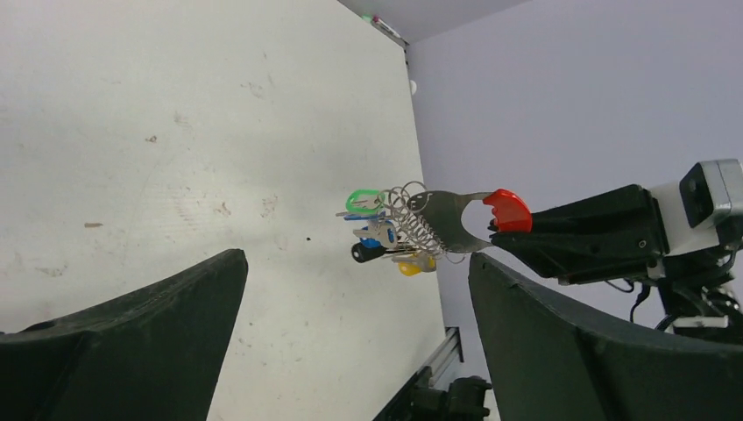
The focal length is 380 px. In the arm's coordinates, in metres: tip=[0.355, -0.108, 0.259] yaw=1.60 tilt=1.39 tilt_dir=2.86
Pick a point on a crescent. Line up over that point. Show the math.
Crescent: pixel (447, 219)
Spot straight below the gripper: (65, 292)
Error right in the picture ≈ 0.153 m
Error up in the picture ≈ 0.062 m
Picture right, in the arm's axes = (cos(yaw), sin(yaw)) = (cos(1.60), sin(1.60)) = (-0.029, 1.000)
Picture up, in the arm's axes = (-sin(yaw), cos(yaw)) = (-1.000, -0.029)
Move = error right * picture right + error up * picture up = 0.153 * (-0.029, 1.000) + 0.062 * (-1.000, -0.029) = (-0.066, 0.151) m
Goal = tip + move = (0.355, -0.108) + (-0.066, 0.151) = (0.289, 0.043) m
Distance to move = sqrt((-0.066)^2 + 0.151^2) = 0.165 m
Lined up to begin with (within 0.02 m)? 0.165 >= 0.02, so no
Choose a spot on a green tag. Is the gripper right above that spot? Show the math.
Green tag: pixel (364, 203)
Spot straight below the gripper: (65, 292)
Error right in the picture ≈ 0.135 m
Error up in the picture ≈ 0.082 m
Picture right, in the arm's axes = (cos(yaw), sin(yaw)) = (cos(1.60), sin(1.60)) = (-0.029, 1.000)
Picture up, in the arm's axes = (-sin(yaw), cos(yaw)) = (-1.000, -0.029)
Move = error right * picture right + error up * picture up = 0.135 * (-0.029, 1.000) + 0.082 * (-1.000, -0.029) = (-0.086, 0.133) m
Goal = tip + move = (0.355, -0.108) + (-0.086, 0.133) = (0.269, 0.025) m
Distance to move = sqrt((-0.086)^2 + 0.133^2) = 0.158 m
Lined up (within 0.02 m)? 0.158 >= 0.02, so no
